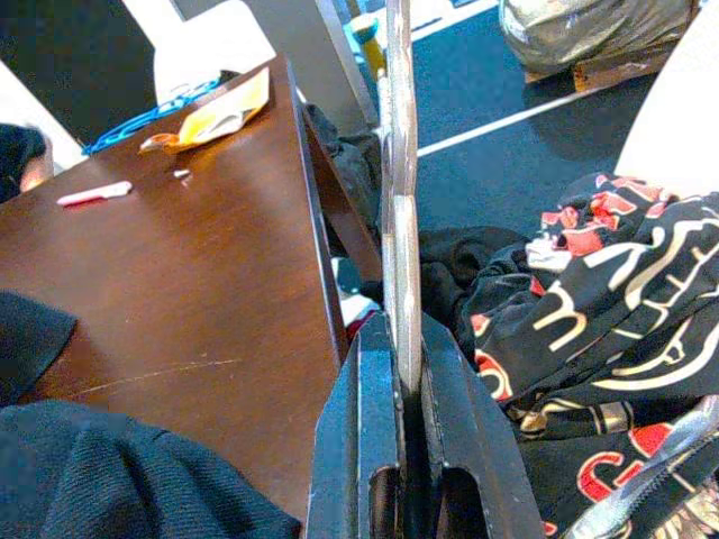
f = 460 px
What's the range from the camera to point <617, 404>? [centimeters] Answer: 28.8 cm
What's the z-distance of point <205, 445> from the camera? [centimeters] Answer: 19.7 cm
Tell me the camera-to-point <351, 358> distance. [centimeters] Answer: 8.4 cm
